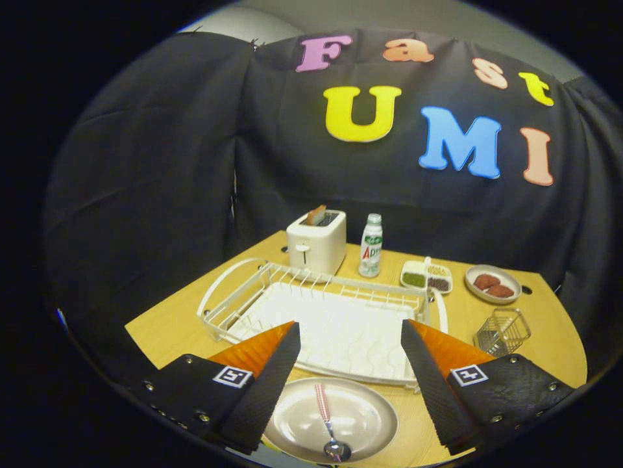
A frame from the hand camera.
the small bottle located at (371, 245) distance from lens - 0.53 m.
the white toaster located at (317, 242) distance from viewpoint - 0.50 m.
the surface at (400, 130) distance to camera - 0.70 m.
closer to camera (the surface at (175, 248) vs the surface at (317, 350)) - The surface at (317, 350).
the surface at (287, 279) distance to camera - 0.56 m.
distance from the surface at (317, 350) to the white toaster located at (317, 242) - 0.27 m.
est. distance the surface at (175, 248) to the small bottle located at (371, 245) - 0.80 m.
